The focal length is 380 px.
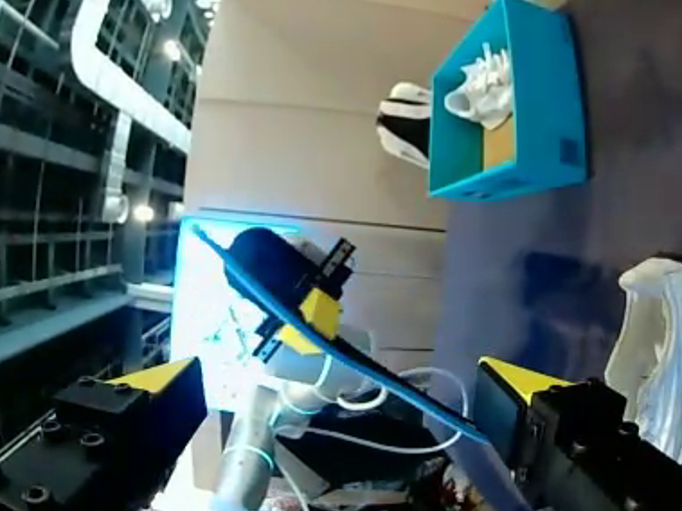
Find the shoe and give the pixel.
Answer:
[661,344]

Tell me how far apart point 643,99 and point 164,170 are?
725.5 centimetres

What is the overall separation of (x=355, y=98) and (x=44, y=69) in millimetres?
4335

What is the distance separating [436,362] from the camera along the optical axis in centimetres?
106.3

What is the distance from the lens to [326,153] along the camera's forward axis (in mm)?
2134

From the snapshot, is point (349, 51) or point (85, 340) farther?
point (85, 340)

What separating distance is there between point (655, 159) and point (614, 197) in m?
0.092

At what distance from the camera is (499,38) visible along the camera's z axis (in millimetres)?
564

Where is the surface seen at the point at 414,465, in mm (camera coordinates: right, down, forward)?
(493, 1427, 2257)

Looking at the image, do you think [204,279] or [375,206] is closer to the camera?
[204,279]

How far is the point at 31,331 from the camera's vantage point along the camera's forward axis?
143.98 inches

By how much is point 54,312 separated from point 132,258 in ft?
5.780

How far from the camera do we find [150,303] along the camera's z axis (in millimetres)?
5672

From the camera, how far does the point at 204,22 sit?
17.806 ft

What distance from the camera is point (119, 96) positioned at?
4275mm

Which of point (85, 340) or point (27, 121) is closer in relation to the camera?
point (27, 121)

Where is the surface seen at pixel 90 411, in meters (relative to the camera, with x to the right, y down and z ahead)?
(-0.057, 0.037, 0.068)

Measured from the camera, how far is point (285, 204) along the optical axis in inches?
84.10
